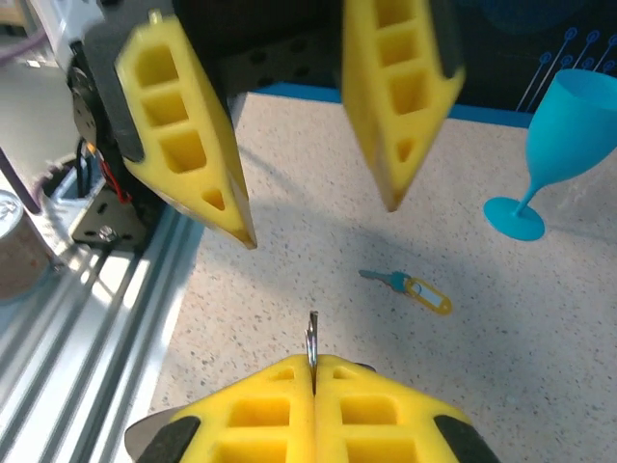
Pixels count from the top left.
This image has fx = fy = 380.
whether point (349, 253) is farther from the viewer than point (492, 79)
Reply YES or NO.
NO

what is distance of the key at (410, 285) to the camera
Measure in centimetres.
Approx. 37.1 cm

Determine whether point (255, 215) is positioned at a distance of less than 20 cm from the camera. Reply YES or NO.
NO

